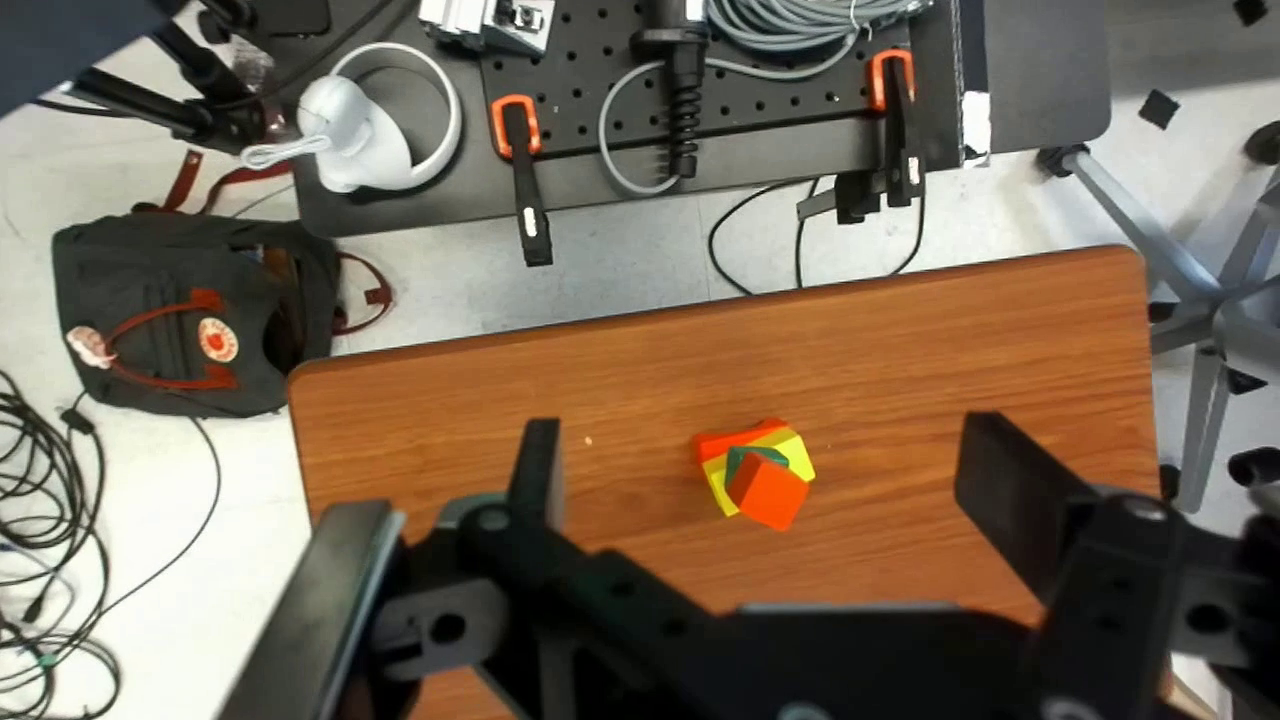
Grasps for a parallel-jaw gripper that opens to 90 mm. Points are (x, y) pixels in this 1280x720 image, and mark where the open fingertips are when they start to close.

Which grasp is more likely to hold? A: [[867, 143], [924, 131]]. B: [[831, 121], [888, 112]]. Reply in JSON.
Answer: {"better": "A", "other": "finger_hits_object"}

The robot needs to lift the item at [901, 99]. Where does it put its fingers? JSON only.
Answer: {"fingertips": [[868, 135], [921, 126]]}

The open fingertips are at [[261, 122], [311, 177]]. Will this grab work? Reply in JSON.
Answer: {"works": true}

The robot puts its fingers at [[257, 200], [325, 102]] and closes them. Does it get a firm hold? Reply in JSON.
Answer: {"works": true}

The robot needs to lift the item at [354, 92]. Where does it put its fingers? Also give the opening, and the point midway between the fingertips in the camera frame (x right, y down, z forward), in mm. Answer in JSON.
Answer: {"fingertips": [[264, 82], [347, 223]], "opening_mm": 82, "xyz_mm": [-186, -115, 407]}

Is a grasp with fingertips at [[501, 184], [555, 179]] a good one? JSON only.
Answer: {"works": true}

